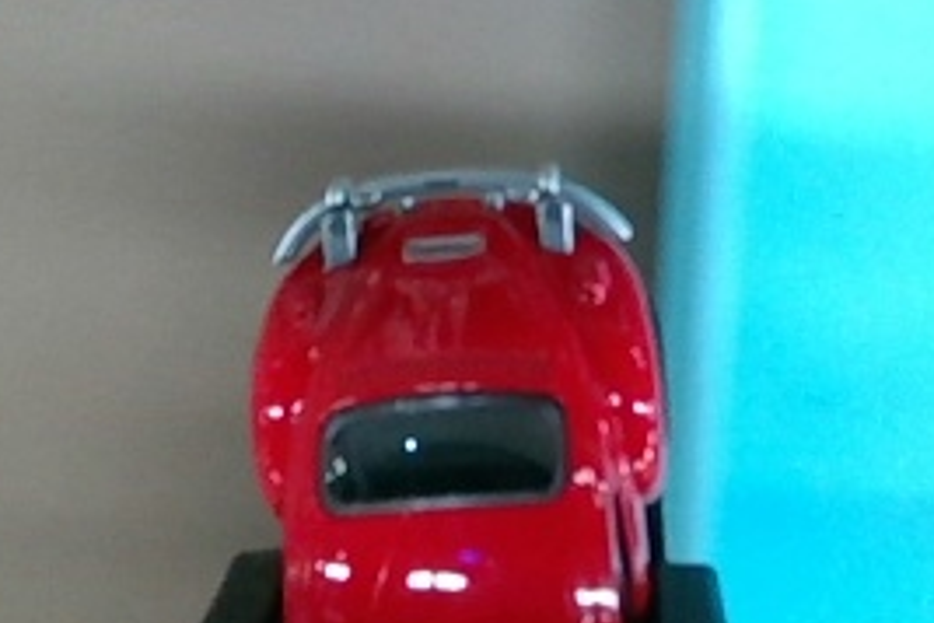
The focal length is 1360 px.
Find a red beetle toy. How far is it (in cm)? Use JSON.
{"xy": [453, 460], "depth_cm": 13.6}
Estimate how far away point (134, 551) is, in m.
0.326
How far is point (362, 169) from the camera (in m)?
0.316
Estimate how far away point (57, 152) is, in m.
0.309
